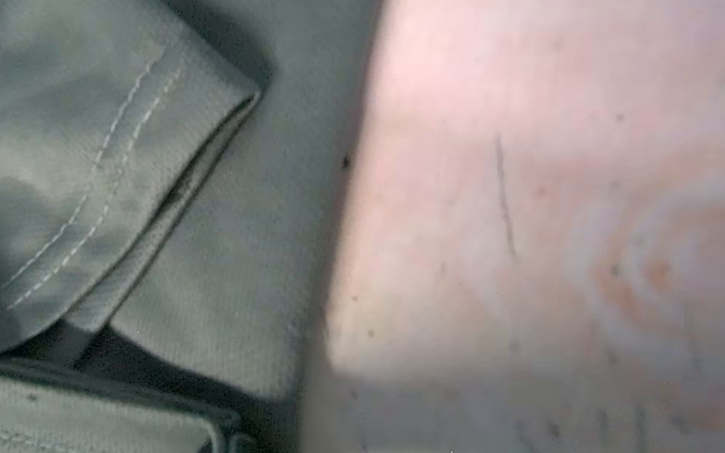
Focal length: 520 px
Relative to the camera, point (56, 265) sits at a depth of 100 mm.
The depth of point (327, 152) is 98 mm.
The depth of point (717, 225) is 88 mm.
The real-world distance between point (717, 225) and point (337, 271) is approximately 54 mm.
Taking depth into account, point (692, 268) and point (100, 262) are 97 mm apart.
Taking depth into account, point (704, 398) and point (56, 265) are 109 mm apart.
